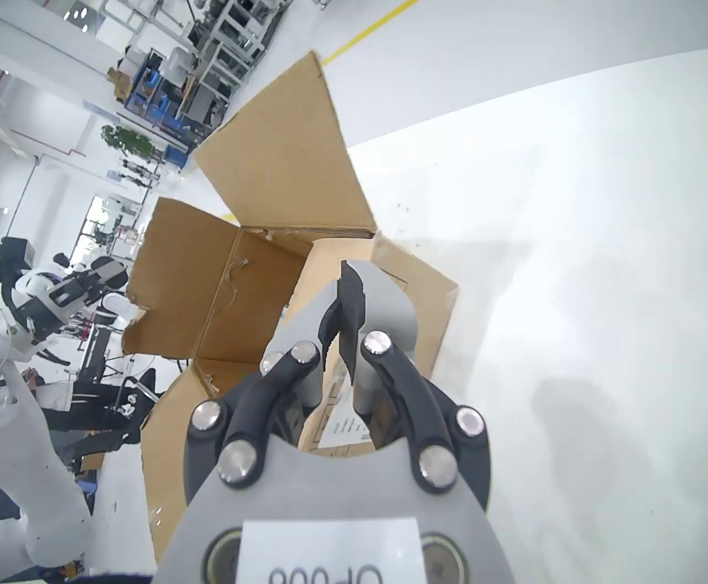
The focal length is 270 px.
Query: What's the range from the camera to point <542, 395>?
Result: 22.9 cm from the camera.
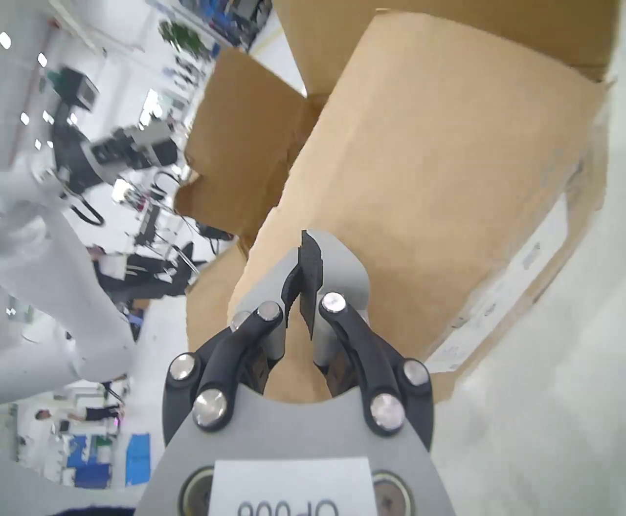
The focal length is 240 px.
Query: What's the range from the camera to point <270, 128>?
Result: 32.5 cm from the camera.
